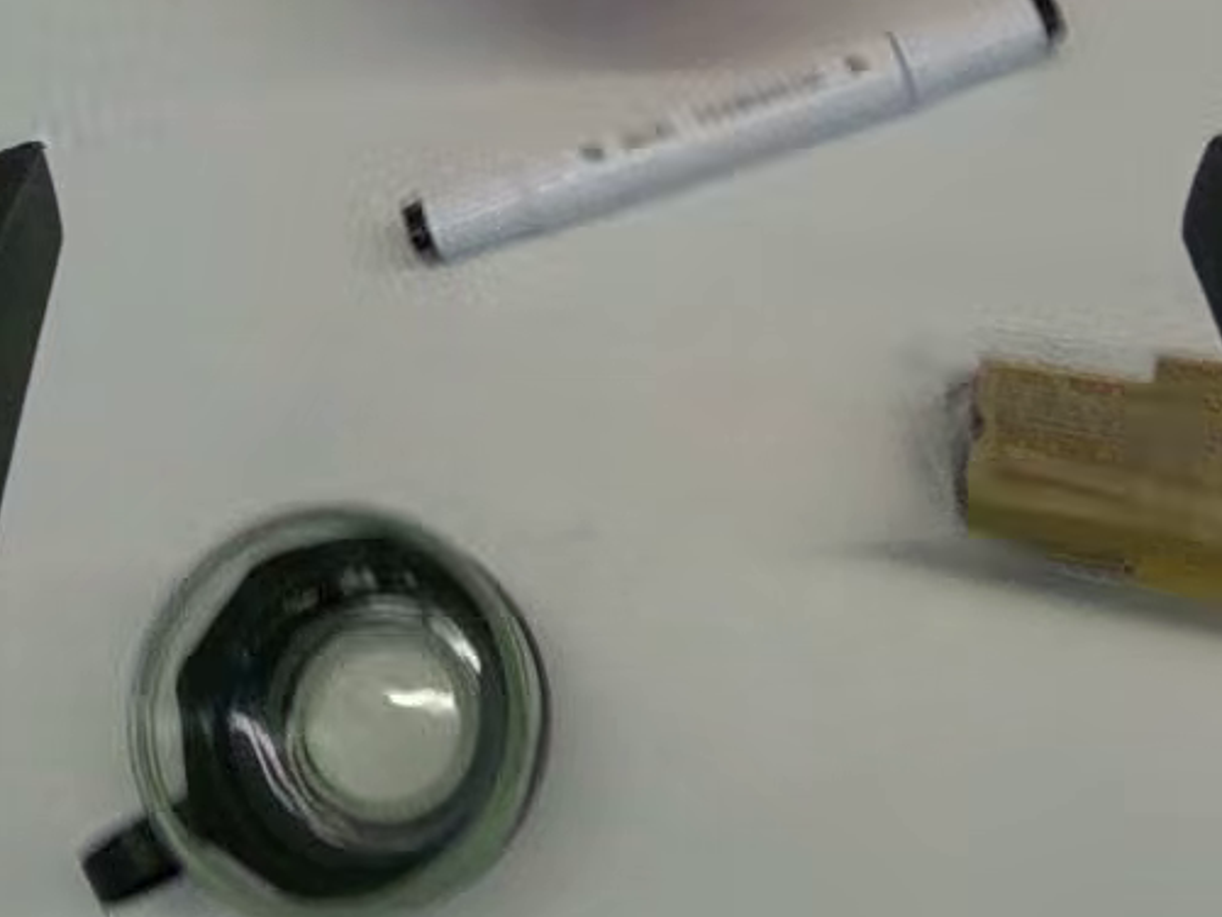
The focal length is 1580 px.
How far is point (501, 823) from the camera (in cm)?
29.4
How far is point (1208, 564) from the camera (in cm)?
29.9
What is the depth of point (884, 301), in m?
0.352
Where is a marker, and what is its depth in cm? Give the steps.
Position in the image: (896, 71)
Endpoints: (410, 243), (1061, 14)
Size in pixels = √((1061 - 410)² + (243 - 14)²) = 690 px
Actual size ≈ 16.0 cm
Distance from the camera = focal length · actual size / size in pixels = 1580 · 16.0 / 690 = 36.6 cm
